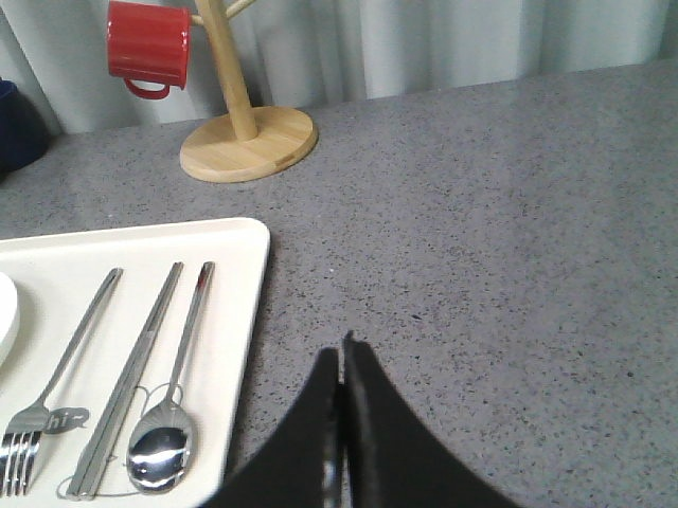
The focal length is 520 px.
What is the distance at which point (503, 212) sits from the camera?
0.424m

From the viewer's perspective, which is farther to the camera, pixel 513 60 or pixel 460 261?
pixel 513 60

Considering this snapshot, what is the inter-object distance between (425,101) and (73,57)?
1.357ft

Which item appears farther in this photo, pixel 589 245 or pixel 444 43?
pixel 444 43

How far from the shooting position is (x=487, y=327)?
33.6 cm

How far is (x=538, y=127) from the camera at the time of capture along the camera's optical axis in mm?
518

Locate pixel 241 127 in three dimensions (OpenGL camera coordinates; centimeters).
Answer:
(-9.9, 12.0, -54.8)

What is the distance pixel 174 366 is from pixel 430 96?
42.3 centimetres

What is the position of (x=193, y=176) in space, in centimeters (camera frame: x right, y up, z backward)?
(-14.4, 6.7, -53.0)

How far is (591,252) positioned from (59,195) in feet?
1.634

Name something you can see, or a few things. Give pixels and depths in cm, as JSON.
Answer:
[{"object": "spoon", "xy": [164, 445], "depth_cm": 29.2}]

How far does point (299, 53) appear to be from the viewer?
0.595m

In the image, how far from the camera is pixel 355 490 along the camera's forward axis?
0.093 metres

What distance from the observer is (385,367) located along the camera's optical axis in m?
0.323

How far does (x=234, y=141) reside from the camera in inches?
21.93

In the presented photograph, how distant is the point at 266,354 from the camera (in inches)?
13.55

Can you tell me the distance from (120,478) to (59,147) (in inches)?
18.36
